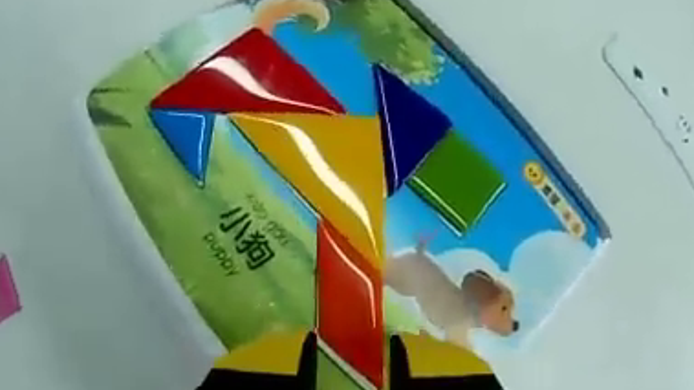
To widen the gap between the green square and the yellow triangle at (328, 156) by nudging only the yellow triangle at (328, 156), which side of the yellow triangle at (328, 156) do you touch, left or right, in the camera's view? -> Right.
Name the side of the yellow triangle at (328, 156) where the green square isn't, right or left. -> Left.
